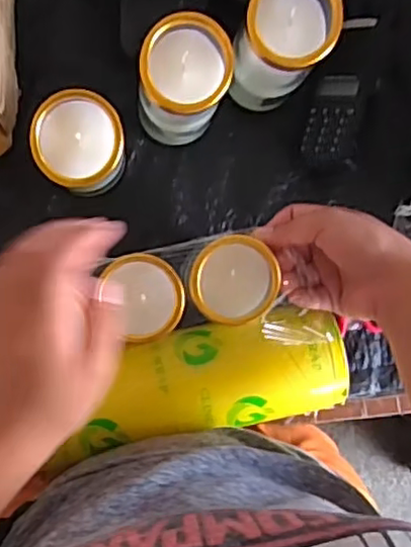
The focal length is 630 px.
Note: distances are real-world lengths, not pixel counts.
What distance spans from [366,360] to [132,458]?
25.8 centimetres

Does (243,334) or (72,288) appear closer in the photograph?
(72,288)

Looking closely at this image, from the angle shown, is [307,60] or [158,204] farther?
[158,204]

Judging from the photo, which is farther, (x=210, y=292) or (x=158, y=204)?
(x=158, y=204)

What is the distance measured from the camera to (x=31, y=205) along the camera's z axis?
56.1cm

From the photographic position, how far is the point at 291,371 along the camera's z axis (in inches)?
19.65

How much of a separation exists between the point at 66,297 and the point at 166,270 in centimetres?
11.2

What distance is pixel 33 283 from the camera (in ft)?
1.158

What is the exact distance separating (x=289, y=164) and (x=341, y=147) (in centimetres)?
5.1

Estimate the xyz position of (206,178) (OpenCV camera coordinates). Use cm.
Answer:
(-0.2, -7.9, 57.7)

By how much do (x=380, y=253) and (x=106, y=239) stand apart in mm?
188

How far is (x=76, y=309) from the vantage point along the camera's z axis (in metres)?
0.361

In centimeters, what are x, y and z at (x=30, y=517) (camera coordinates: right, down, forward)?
(-11.8, 16.5, 40.0)

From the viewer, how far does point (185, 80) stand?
48.8 cm

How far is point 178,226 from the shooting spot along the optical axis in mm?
573

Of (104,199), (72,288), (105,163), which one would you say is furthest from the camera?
(104,199)

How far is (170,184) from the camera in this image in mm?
573

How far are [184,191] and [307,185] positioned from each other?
10.4 centimetres

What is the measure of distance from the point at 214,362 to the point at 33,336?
0.180 metres

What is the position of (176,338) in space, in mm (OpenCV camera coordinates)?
(-23, 53, 504)

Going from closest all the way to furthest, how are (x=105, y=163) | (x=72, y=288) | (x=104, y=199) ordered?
(x=72, y=288) < (x=105, y=163) < (x=104, y=199)

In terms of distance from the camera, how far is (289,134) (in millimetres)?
586

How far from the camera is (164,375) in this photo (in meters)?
0.490
